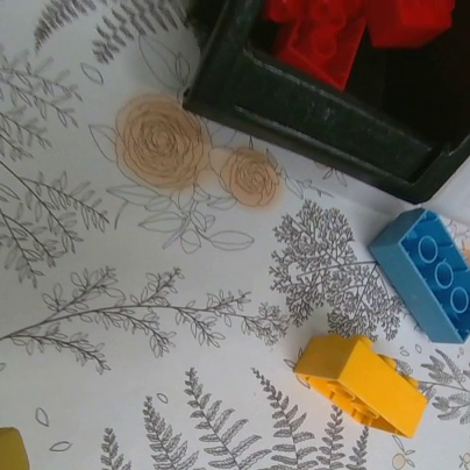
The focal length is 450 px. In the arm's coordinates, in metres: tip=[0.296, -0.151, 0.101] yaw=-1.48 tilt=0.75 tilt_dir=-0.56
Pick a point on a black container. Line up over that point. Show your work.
Black container: at (417, 109)
Where the gripper would land: (135, 398)
Error right in the image ≈ 0.121 m
Error up in the image ≈ 0.126 m
Image right, in the arm's axes = (cos(yaw), sin(yaw)) = (cos(-1.48), sin(-1.48)) = (0.091, -0.996)
Image up, in the arm's axes = (-sin(yaw), cos(yaw)) = (0.996, 0.091)
Move = error right × image right + error up × image up = 0.121 × (0.091, -0.996) + 0.126 × (0.996, 0.091) = (0.137, -0.109) m
Goal = tip + move = (0.296, -0.151) + (0.137, -0.109) = (0.433, -0.260) m
Length of the move = √(0.137² + (-0.109)²) = 0.175 m
Lined up before the move (within 0.02 m)? 0.175 ≥ 0.02, so no
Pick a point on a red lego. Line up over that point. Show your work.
Red lego: at (401, 23)
Where the gripper would land: (135, 398)
Error right in the image ≈ 0.100 m
Error up in the image ≈ 0.155 m
Image right, in the arm's axes = (cos(yaw), sin(yaw)) = (cos(-1.48), sin(-1.48)) = (0.091, -0.996)
Image up, in the arm's axes = (-sin(yaw), cos(yaw)) = (0.996, 0.091)
Move = error right × image right + error up × image up = 0.100 × (0.091, -0.996) + 0.155 × (0.996, 0.091) = (0.163, -0.085) m
Goal = tip + move = (0.296, -0.151) + (0.163, -0.085) = (0.459, -0.236) m
Length of the move = √(0.163² + (-0.085)²) = 0.184 m
Lined up before the move (within 0.02 m)? 0.184 ≥ 0.02, so no
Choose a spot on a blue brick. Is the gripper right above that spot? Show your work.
Blue brick: at (414, 250)
Where the gripper would land: (135, 398)
Error right in the image ≈ 0.126 m
Error up in the image ≈ 0.062 m
Image right, in the arm's axes = (cos(yaw), sin(yaw)) = (cos(-1.48), sin(-1.48)) = (0.091, -0.996)
Image up, in the arm's axes = (-sin(yaw), cos(yaw)) = (0.996, 0.091)
Move = error right × image right + error up × image up = 0.126 × (0.091, -0.996) + 0.062 × (0.996, 0.091) = (0.073, -0.120) m
Goal = tip + move = (0.296, -0.151) + (0.073, -0.120) = (0.369, -0.271) m
Length of the move = √(0.073² + (-0.120)²) = 0.140 m
Lined up (within 0.02 m)? 0.140 ≥ 0.02, so no
